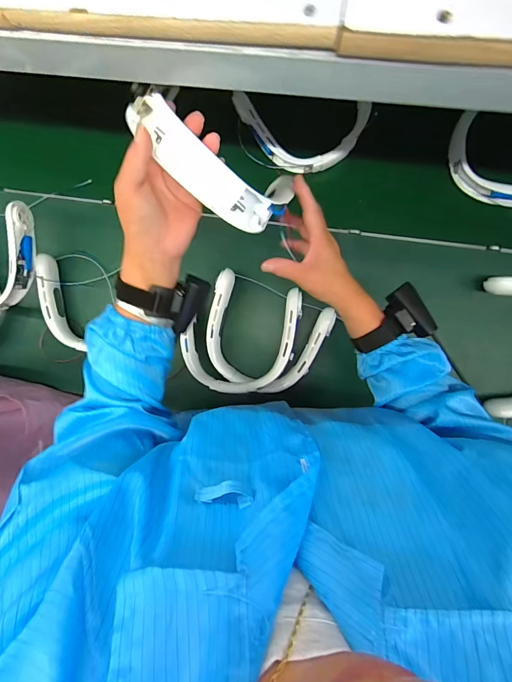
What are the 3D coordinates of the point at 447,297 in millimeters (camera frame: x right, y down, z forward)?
(381, -88, 705)

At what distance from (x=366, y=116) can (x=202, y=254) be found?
0.39m

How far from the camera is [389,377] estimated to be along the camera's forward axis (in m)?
0.44

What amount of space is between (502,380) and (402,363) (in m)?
0.43

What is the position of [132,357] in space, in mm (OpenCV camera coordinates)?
(-138, 18, 395)

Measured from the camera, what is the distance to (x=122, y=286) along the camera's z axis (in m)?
0.39

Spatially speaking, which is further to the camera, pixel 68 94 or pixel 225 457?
pixel 68 94

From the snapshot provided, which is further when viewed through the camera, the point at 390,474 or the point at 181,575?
the point at 390,474

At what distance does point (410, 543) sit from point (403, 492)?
4.2cm

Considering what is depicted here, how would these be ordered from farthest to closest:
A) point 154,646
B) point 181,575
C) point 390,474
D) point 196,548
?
point 390,474 → point 196,548 → point 181,575 → point 154,646

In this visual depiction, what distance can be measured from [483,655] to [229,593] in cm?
12.5

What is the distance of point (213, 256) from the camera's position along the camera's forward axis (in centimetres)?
72.2

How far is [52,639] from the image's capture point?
0.556ft

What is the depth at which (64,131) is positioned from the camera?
1.44m

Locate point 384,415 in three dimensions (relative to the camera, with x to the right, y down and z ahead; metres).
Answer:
(0.150, 0.087, 0.414)

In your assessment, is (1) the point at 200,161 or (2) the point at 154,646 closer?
(2) the point at 154,646

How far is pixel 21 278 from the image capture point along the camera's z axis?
68.2 cm

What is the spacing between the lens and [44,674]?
160mm

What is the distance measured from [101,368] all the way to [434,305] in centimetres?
63.5

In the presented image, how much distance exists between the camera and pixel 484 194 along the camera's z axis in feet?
2.21

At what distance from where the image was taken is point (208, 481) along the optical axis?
27.7cm

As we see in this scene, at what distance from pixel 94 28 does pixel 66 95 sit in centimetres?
149.1

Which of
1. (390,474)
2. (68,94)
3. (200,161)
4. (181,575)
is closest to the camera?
(181,575)
